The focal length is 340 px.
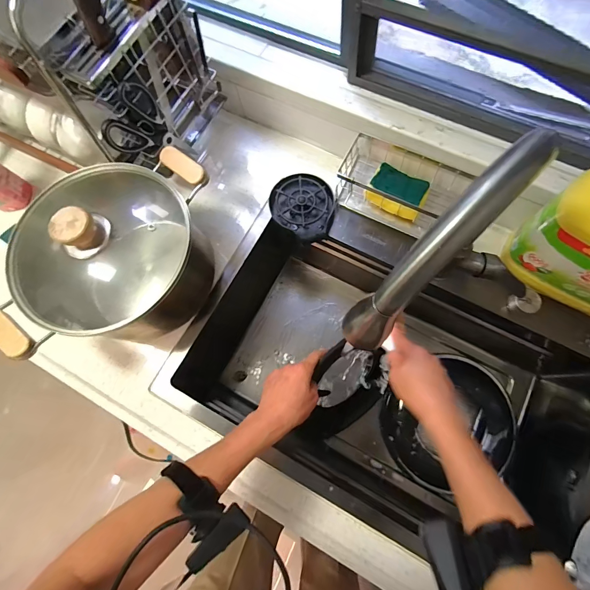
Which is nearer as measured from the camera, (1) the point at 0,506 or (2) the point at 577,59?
(2) the point at 577,59

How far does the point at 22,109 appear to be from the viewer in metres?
0.626

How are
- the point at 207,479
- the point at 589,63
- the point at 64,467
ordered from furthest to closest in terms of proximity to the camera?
the point at 64,467
the point at 589,63
the point at 207,479

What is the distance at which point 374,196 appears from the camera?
1.850ft

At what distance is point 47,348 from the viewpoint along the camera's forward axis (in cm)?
60.3

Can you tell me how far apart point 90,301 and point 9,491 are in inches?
49.88

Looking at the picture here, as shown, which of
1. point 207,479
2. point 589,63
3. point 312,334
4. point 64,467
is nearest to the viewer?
point 207,479

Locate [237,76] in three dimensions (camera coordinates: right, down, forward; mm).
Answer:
(-103, -397, 606)

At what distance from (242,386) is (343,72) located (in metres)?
0.658

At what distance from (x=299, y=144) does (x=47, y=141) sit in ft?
1.549

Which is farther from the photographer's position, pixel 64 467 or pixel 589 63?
pixel 64 467

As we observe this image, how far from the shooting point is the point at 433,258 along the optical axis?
9.20 inches

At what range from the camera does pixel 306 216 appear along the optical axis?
0.631 meters

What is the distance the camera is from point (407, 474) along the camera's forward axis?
707 mm

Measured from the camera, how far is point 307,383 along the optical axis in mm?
497

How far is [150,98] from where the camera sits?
50.9 centimetres

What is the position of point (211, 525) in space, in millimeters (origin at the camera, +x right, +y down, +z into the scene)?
(-88, 249, 393)

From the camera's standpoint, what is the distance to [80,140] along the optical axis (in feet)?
2.013

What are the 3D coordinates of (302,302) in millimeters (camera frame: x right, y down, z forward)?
(21, 16, 815)

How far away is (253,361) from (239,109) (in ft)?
1.798

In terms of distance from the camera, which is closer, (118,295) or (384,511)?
(384,511)

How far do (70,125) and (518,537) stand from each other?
2.673 ft

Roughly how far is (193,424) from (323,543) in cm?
26.1
